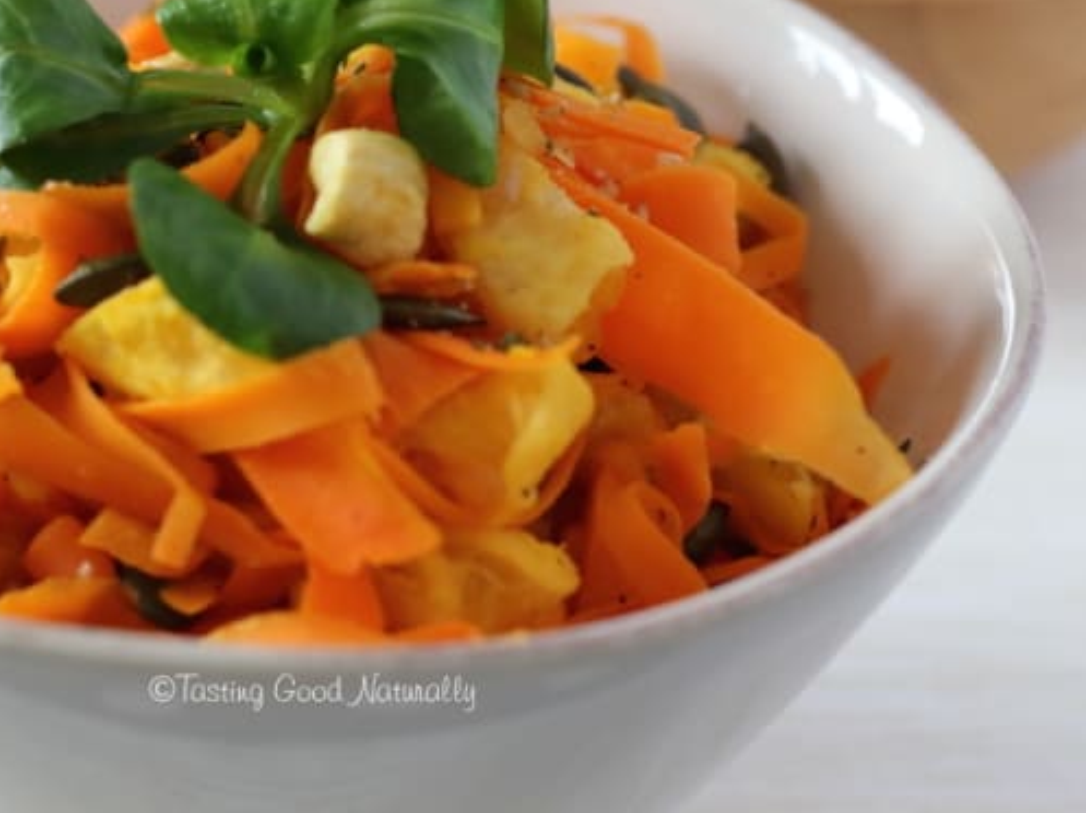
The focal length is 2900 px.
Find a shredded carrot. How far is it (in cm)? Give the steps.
Pixel: (739, 359)
Opposite edges: (551, 171), (896, 486)
Apparent size = √((896 − 551)² + (486 − 171)²) = 467 px
Real size ≈ 5.1 cm
Depth = focal length × real size / apparent size = 2900 × 5.1 / 467 = 31.7 cm
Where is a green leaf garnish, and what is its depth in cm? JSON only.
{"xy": [263, 77], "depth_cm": 31.7}
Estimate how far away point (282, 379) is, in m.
0.29
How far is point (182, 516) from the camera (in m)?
0.29
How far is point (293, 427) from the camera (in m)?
0.29
